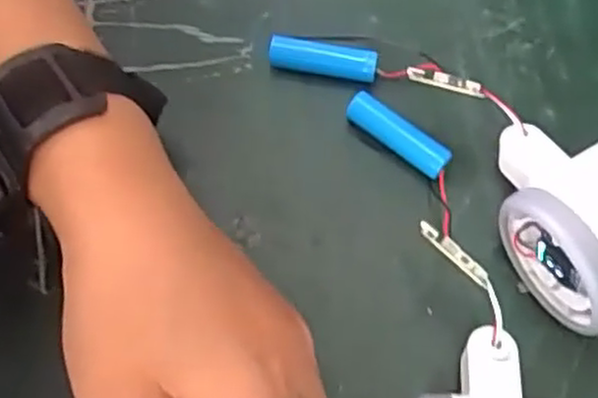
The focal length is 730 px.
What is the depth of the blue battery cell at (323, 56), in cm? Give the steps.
Edge pixels: (268, 49), (377, 66)
True span ≈ 5.1 cm
Span in pixels = √((377 - 268)² + (66 - 49)²) = 110 px
Depth = focal length · true span / span in pixels = 730 · 5.1 / 110 = 33.8 cm
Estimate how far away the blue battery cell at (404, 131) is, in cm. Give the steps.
Edge pixels: (350, 100), (444, 167)
True span ≈ 5.1 cm
Span in pixels = √((444 - 350)² + (167 - 100)²) = 115 px
Depth = focal length · true span / span in pixels = 730 · 5.1 / 115 = 32.4 cm
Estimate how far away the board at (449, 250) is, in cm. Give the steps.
Edge pixels: (420, 222), (487, 281)
True span ≈ 3.2 cm
Span in pixels = √((487 - 420)² + (281 - 222)²) = 89 px
Depth = focal length · true span / span in pixels = 730 · 3.2 / 89 = 26.2 cm
